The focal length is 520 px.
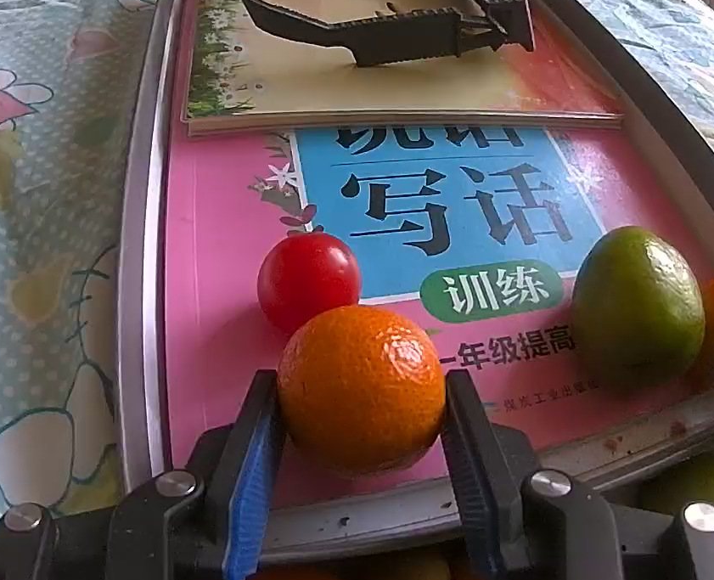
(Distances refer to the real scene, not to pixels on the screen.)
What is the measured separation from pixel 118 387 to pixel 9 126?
0.149 metres

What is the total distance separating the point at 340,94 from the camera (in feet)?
0.661

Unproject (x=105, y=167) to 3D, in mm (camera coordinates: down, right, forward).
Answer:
(-43, -92, 172)

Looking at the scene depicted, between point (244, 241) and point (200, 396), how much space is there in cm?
5.4

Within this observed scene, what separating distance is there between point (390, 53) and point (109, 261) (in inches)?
5.68

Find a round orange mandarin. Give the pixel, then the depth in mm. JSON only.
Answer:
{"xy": [362, 385], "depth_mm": 101}

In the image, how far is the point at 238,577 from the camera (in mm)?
71

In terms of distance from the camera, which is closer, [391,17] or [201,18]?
[391,17]

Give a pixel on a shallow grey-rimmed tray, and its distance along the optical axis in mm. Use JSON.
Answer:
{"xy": [138, 199], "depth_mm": 142}

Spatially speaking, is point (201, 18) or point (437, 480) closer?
point (437, 480)

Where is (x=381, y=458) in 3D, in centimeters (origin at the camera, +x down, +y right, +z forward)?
(3.4, 0.5, 10.2)

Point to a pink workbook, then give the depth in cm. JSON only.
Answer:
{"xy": [219, 250], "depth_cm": 16.3}

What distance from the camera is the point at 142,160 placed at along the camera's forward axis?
0.495 feet

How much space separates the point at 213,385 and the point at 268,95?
117 millimetres

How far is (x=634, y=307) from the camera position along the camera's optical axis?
0.128 metres

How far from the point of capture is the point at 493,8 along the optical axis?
0.204m

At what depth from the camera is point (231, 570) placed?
70mm

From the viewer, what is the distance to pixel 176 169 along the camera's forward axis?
0.587 feet

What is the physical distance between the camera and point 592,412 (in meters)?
0.145

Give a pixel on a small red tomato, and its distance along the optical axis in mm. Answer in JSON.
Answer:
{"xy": [306, 279], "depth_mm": 132}
